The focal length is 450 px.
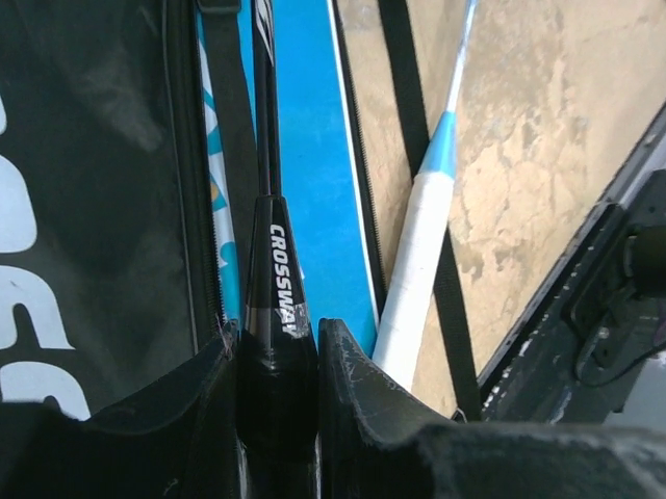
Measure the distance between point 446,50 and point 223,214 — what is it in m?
0.211

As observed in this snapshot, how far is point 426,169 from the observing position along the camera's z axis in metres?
0.283

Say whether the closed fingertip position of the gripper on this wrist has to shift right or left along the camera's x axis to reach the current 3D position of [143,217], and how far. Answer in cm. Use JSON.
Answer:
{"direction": "left", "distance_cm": 7.6}

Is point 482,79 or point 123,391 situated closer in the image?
point 123,391

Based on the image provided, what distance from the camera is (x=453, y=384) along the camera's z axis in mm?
316

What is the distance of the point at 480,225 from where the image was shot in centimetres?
33.6

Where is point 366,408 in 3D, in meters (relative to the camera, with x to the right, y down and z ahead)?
(0.006, 0.028, 0.079)

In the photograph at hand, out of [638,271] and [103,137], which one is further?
[638,271]

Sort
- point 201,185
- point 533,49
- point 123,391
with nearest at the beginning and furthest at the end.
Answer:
point 123,391
point 201,185
point 533,49

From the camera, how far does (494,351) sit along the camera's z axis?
33.8 centimetres

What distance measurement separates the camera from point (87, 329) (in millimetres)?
188

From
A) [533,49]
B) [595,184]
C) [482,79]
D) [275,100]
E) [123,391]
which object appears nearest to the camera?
[275,100]

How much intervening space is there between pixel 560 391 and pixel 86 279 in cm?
35.1

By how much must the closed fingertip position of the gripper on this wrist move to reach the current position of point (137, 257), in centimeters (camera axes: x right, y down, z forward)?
(-7.7, -2.3, 5.6)

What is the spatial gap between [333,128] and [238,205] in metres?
0.076

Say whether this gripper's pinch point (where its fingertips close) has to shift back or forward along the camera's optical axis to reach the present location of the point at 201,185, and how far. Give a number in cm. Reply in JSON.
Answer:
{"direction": "forward", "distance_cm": 7.3}

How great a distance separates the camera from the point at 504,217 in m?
0.348

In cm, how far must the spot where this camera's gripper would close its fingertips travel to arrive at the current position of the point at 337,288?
11.9

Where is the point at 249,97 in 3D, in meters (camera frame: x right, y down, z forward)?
(-0.046, -0.083, 0.241)

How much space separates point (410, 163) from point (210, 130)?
138 millimetres

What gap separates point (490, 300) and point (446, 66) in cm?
17.5

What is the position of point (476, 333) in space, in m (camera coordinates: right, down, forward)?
(0.104, 0.061, 0.330)

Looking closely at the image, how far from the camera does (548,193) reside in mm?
375

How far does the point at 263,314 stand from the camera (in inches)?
4.95

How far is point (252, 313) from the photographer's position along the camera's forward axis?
127 mm

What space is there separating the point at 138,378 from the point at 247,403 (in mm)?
108

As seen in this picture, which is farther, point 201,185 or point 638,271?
point 638,271
